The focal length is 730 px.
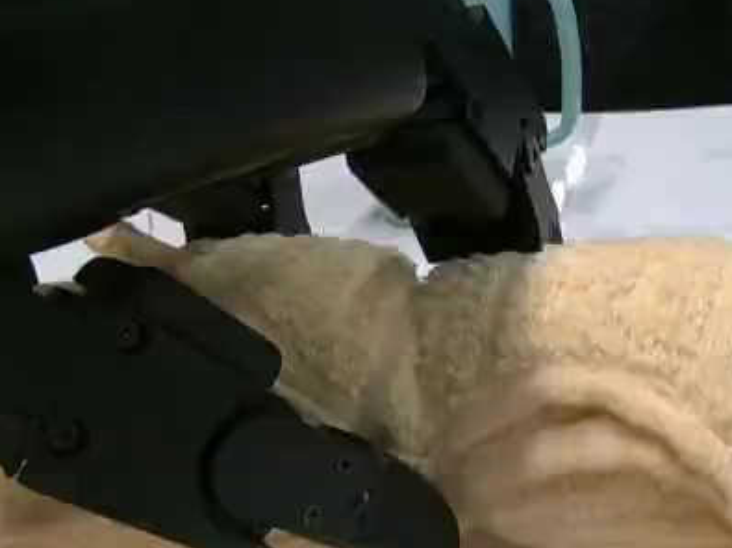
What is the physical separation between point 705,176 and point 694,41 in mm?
497

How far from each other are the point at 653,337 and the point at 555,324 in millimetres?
16

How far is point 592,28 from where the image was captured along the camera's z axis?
0.793 meters

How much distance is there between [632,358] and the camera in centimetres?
11.1

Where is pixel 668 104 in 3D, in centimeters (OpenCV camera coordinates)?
(32.6, -18.4, 76.6)

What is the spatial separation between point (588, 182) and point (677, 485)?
0.247 metres

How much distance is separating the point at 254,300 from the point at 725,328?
7.7cm

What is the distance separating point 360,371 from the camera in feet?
0.408

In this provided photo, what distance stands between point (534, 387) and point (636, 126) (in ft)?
1.074

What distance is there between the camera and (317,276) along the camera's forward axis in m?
0.129

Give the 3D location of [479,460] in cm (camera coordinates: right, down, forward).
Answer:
(1.9, 3.1, 11.9)

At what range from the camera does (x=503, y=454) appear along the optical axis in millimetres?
117

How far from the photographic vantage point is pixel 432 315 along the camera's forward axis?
128 millimetres

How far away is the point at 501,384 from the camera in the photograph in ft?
0.386

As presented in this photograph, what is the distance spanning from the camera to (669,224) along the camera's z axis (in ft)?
0.898

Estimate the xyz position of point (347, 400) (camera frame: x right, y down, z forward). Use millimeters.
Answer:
(-3, 22, 124)

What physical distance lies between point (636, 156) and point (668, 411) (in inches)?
10.79

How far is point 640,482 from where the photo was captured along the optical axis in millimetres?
110
